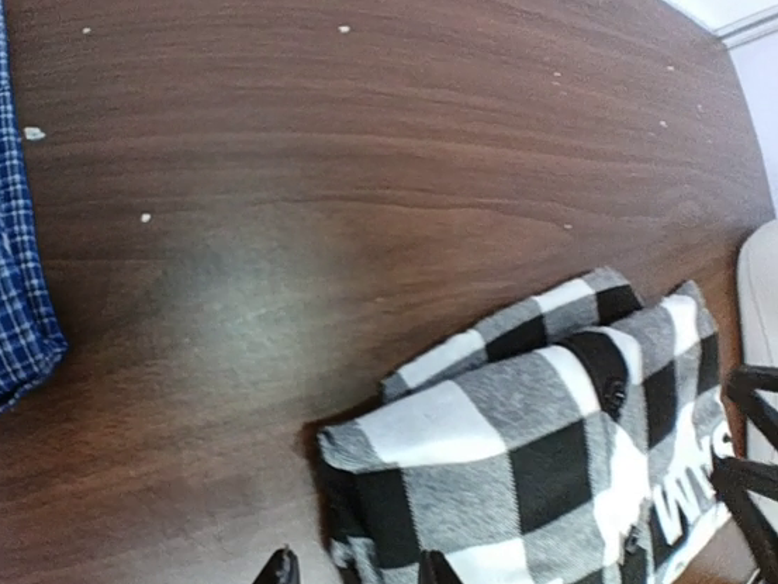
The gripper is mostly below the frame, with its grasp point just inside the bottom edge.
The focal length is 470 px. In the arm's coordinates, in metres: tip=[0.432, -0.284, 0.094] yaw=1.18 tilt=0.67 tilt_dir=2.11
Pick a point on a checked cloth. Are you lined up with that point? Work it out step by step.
Checked cloth: at (540, 449)
Where the gripper would land if lowered straight down: (265, 489)
Gap right in the picture: about 0.090 m
Gap up in the picture: about 0.014 m
Picture right, in the arm's axes = (cos(yaw), sin(yaw)) = (cos(1.18), sin(1.18)) = (0.381, 0.925)
Picture up, in the arm's axes = (-sin(yaw), cos(yaw)) = (-0.925, 0.381)
Move = gap right * picture right + gap up * picture up = 0.090 * (0.381, 0.925) + 0.014 * (-0.925, 0.381) = (0.021, 0.089) m
Goal = tip + move = (0.432, -0.284) + (0.021, 0.089) = (0.453, -0.195) m
Length of the move = sqrt(0.021^2 + 0.089^2) = 0.091 m
Lined up (within 0.02 m)? 0.091 >= 0.02, so no
